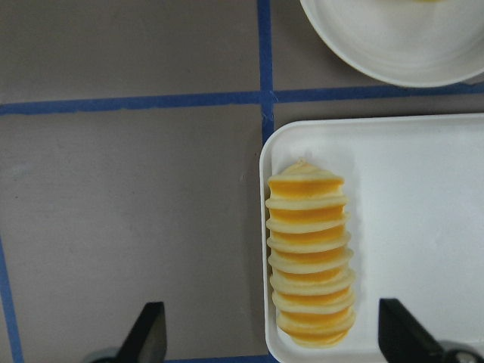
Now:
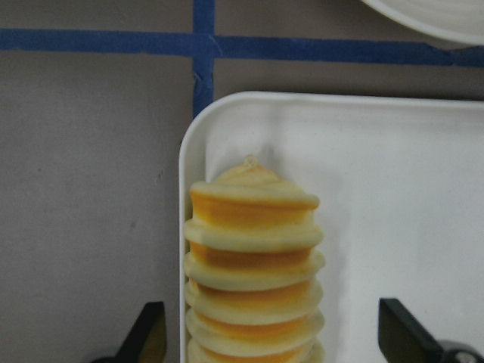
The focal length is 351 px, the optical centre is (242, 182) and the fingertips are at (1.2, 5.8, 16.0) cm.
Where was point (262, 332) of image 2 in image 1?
[321, 256]
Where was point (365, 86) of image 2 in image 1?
[362, 112]
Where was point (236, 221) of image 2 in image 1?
[301, 193]
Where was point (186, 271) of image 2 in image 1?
[271, 228]
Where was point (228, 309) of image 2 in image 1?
[299, 245]
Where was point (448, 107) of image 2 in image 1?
[410, 120]
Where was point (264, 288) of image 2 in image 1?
[320, 230]
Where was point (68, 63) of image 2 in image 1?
[186, 113]
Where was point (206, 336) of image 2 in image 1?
[287, 265]
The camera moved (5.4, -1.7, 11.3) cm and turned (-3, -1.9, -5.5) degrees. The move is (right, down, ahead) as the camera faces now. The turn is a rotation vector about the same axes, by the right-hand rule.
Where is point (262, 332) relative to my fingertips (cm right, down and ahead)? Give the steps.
Match in image 1: (321, 256)
Lens distortion: small
Corrected for the turn = (321, 256) rotated by (3, 1.9, 5.5) degrees = (326, 245)
Parallax in y = 245 − 332 = -87 px
Pixels from centre = 245 − 182 = 63 px
Depth = (focal length × move down − pixels from centre × move ahead) / parallax = (351 × (-1.7) − 63 × 11.3) / (-87) = (-596.7 − 711.9) / (-87) = -1308.6 / (-87) = 15.0 cm
Right of the camera = (x − centre x) × depth / focal length = (262 − 242) × 15.0 / 351 = 0.9 cm
Down from the camera = (y − centre y) × depth / focal length = (332 − 182) × 15.0 / 351 = 6.4 cm
From the fingertips = (right, down, depth) − fingertips = (0.9, 6.4, 15.0) − (1.2, 5.8, 16.0) = (-0.3, 0.6, -1.0) cm
Between the fingers? yes
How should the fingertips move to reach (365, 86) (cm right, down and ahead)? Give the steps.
Match in image 1: (362, 112)
Lens distortion: small
Corrected for the turn = (362, 112) rotated by (3, 1.9, 5.5) degrees = (384, 104)
Parallax in x = 384 − 365 = 19 px
Pixels from centre = 384 − 242 = 142 px
Depth = (focal length × move right − pixels from centre × move ahead) / parallax = (351 × 5.4 − 142 × 11.3) / 19 = (1895.4 − 1604.6) / 19 = 290.8 / 19 = 15.3 cm
Right of the camera = (x − centre x) × depth / focal length = (365 − 242) × 15.3 / 351 = 5.4 cm
Down from the camera = (y − centre y) × depth / focal length = (86 − 182) × 15.3 / 351 = -4.2 cm
From the fingertips = (right, down, depth) − fingertips = (5.4, -4.2, 15.3) − (1.2, 5.8, 16.0) = (4.2, -10.0, -0.7) cm
Between the fingers? no
